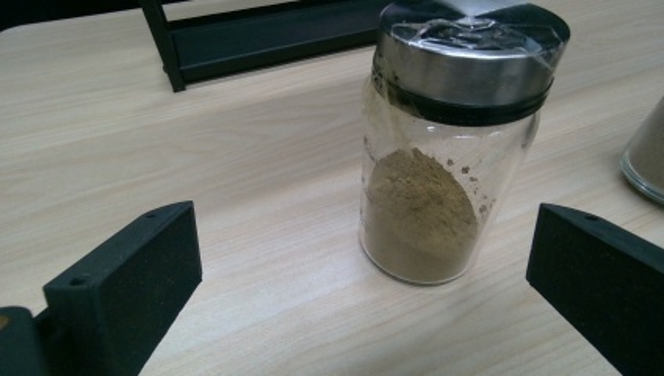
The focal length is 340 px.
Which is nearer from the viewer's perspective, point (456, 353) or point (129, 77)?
point (456, 353)

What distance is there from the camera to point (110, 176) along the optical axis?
23.2 centimetres

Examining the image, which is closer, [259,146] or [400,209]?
[400,209]

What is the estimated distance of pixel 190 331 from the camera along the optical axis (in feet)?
0.532

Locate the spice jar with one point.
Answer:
[426,204]

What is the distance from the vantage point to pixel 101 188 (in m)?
0.224

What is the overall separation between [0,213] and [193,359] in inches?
6.64

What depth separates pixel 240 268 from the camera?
0.181 meters

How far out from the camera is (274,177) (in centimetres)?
22.6

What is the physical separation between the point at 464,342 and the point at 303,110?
206 millimetres

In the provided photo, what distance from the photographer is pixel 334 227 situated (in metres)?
0.197

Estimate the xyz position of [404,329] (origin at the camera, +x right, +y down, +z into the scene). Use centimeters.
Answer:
(3.5, 6.7, 16.2)

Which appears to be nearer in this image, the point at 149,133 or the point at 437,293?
the point at 437,293

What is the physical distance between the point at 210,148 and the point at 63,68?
23.4cm

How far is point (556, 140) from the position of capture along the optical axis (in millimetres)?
259

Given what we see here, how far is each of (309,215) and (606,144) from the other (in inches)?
9.16

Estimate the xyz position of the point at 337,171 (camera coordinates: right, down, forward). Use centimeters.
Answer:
(0.4, -1.1, 23.0)

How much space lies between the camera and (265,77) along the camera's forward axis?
32.6cm
